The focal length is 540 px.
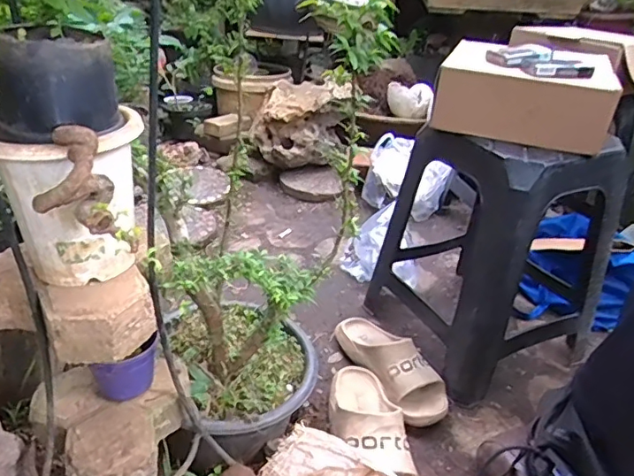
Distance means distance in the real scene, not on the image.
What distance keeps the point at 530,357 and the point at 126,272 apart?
35.47 inches

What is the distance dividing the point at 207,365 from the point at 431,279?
0.692m

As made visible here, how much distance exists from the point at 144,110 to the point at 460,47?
4.307ft

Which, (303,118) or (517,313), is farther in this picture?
(303,118)

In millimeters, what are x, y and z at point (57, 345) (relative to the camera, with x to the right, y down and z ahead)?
(-256, 106, 517)

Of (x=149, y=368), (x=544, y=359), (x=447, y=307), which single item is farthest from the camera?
(x=447, y=307)

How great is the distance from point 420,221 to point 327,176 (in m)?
0.331

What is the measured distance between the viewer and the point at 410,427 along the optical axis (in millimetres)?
925

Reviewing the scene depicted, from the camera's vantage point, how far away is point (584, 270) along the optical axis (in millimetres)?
1127

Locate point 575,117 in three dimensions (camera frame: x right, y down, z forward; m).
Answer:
(0.403, -0.189, 0.862)

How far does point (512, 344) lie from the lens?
1.008 meters

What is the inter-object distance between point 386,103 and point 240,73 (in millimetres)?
663

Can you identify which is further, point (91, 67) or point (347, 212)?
point (347, 212)

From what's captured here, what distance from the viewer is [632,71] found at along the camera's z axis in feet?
4.331

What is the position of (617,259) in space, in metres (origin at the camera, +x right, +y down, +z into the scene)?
(0.648, 0.047, 1.195)

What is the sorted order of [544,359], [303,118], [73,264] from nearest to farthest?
[73,264], [544,359], [303,118]

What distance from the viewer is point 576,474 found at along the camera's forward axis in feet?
2.269

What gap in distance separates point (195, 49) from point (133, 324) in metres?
2.201

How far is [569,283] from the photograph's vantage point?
1151 millimetres

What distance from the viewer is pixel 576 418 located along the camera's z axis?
727mm

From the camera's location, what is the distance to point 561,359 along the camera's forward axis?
115.7 centimetres

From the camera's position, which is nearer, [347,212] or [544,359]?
[347,212]

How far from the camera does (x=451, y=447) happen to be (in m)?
0.921
